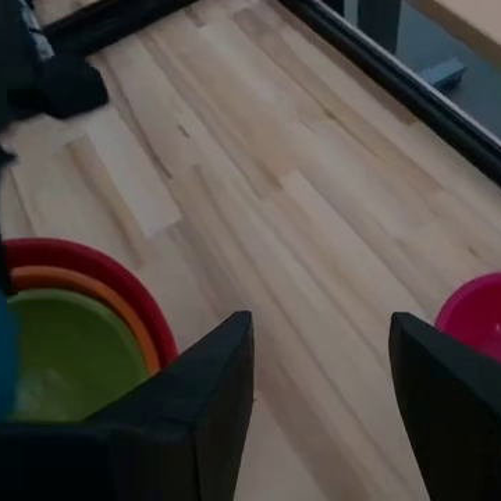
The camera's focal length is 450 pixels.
* **sideways alignment to the lime green bowl at (84, 368):** Left by 14.7cm.
* **the lime green bowl at (84, 368) above/below tool axis (wrist cam):** Down by 13.1cm.
* **gripper tip distance to the orange bowl at (31, 277):** 27.2cm.
